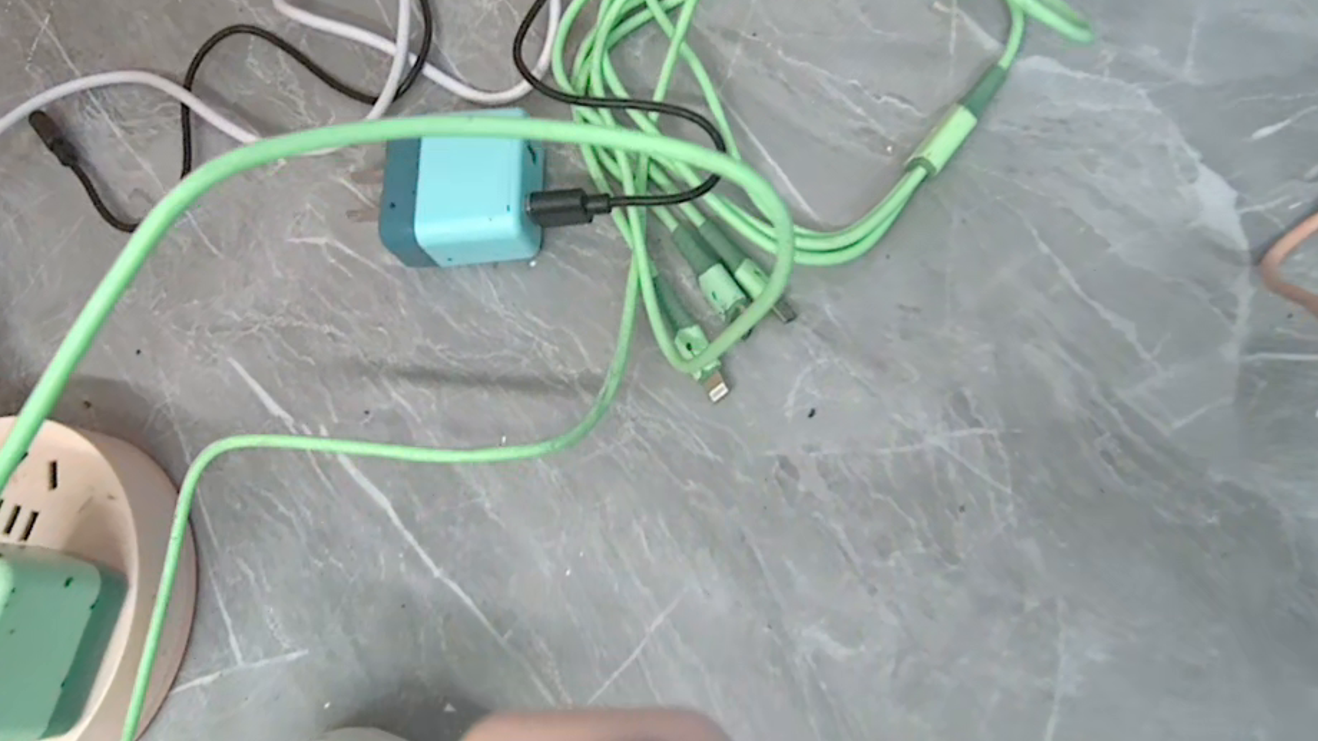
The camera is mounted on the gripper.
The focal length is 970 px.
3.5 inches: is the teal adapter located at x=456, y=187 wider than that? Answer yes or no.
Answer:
no
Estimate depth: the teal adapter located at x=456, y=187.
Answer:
approx. 11.3 inches
